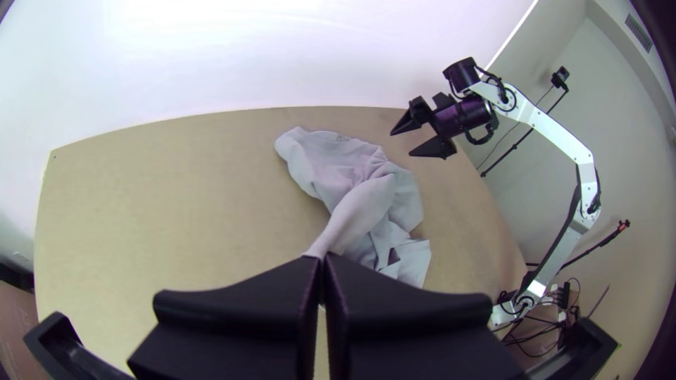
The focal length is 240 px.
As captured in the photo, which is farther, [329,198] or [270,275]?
[329,198]

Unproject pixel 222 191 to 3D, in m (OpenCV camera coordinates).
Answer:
(-0.171, -0.002, 0.396)

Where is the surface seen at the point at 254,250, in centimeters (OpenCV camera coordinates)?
(-10.6, 8.9, 36.2)

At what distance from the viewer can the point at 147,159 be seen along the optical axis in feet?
1.218

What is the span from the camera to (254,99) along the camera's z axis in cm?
52.8

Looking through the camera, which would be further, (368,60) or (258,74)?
(368,60)

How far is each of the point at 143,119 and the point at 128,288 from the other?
355 millimetres

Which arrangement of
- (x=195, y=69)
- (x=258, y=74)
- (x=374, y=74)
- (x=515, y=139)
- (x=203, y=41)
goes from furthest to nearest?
(x=515, y=139), (x=374, y=74), (x=258, y=74), (x=195, y=69), (x=203, y=41)

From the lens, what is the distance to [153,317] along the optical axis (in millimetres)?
251

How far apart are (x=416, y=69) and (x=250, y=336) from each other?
31.97 inches

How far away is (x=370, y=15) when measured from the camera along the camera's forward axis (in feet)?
1.439

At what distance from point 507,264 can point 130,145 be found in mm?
1001

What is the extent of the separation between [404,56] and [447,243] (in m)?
0.522

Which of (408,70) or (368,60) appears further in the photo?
(408,70)

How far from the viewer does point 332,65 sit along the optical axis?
538mm

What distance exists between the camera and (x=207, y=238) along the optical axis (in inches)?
13.57

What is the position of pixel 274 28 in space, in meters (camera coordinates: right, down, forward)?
(-0.093, -0.324, 0.393)

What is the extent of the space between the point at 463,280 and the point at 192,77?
0.730m

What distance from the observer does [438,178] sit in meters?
0.619

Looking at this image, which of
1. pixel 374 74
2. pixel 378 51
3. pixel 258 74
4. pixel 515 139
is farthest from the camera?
pixel 515 139

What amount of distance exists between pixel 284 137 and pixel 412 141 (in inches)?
15.23

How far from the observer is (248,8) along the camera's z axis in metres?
0.331

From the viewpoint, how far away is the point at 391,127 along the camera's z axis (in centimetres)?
66.6
